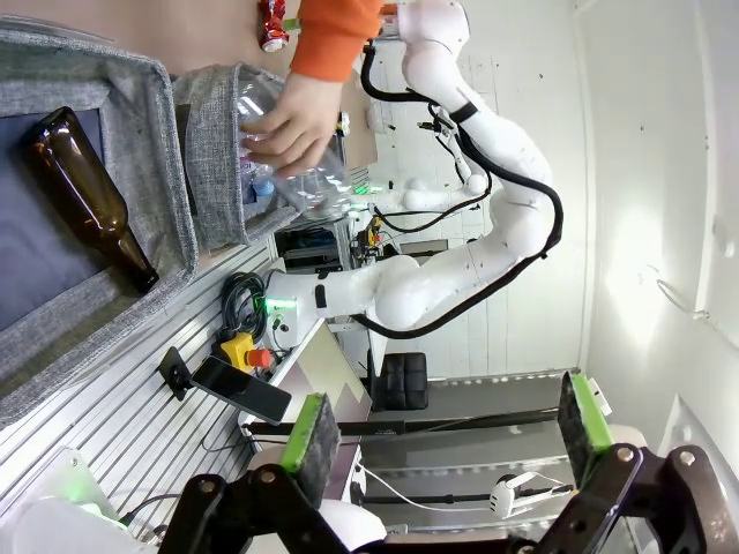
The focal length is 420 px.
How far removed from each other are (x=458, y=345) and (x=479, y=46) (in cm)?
282.2

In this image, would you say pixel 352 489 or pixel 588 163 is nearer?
pixel 352 489

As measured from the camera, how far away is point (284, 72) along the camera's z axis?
33.88 inches

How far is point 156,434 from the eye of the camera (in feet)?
1.891

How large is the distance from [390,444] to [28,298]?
381.5 centimetres

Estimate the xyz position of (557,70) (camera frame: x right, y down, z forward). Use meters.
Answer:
(1.590, -1.797, 2.976)

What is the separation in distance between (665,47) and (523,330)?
2870 mm

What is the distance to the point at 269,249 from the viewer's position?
1084 mm

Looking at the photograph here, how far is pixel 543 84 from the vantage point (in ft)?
10.000

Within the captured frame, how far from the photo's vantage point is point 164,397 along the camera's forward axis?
0.614 meters

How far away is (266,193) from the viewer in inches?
26.38

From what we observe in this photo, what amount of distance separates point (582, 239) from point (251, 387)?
3548mm

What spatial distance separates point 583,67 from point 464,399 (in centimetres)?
327.5

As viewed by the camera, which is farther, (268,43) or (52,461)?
(268,43)

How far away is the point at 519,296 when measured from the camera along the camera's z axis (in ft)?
12.401

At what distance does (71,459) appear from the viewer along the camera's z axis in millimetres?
382

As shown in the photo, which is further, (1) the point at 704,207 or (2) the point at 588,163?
(2) the point at 588,163

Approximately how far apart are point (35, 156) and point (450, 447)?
12.557ft

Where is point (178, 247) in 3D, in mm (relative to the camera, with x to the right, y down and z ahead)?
(-194, -36, 395)

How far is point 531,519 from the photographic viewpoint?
8.219 feet

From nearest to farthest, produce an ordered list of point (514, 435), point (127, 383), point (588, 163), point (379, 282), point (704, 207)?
point (127, 383), point (379, 282), point (704, 207), point (588, 163), point (514, 435)

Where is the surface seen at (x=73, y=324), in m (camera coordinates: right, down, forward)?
(-0.255, 0.036, 0.297)

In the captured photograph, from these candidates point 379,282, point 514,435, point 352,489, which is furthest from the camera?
point 514,435
